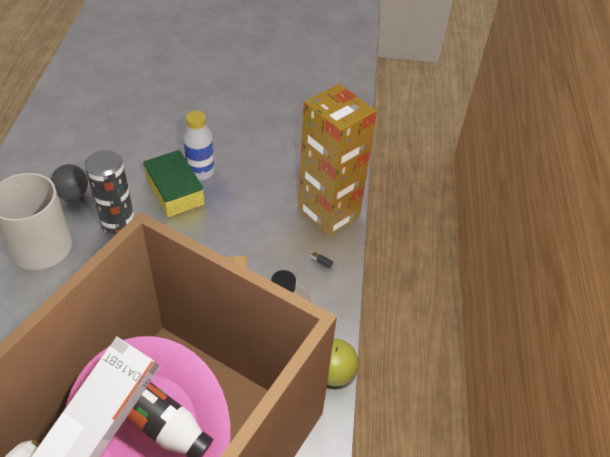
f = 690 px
Operator: If I'm looking through this camera, how far away is the ball at [70, 181]?
Robot: 41.3 inches
Operator: distance from camera to the can at [109, 189]?
Robot: 38.1 inches
Operator: Please tell me the depth of the bottle at [199, 145] as seen from the camera.
Robot: 42.3 inches
Operator: Is the sponge at [173, 183] farther from the camera than the spot at [477, 382], or is it the other way around?
Robot: the spot at [477, 382]
Operator: What distance separates the spot at [56, 141] from the camera?
Robot: 46.3 inches
Operator: Of the spot at [316, 164] and the spot at [144, 23], which lies nearer to the camera?
Robot: the spot at [316, 164]
Operator: Quick sanity check: the spot at [438, 67] more than 80 inches out from the camera? (Y/N)
Robot: Y
